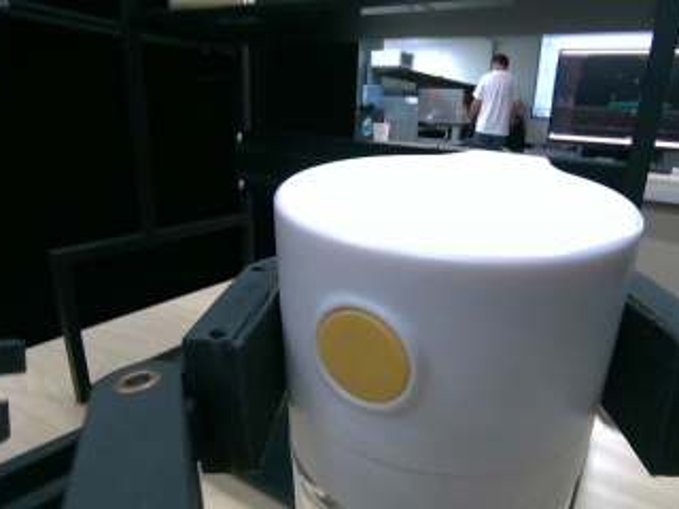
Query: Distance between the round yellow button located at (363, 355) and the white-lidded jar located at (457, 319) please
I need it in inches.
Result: Looks like 0.5 inches.
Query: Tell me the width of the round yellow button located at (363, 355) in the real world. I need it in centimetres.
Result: About 1.4 centimetres, judging by the image.
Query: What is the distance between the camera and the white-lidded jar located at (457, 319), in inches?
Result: About 2.2 inches.
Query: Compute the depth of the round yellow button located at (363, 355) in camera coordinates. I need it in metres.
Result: The depth is 0.060 metres.
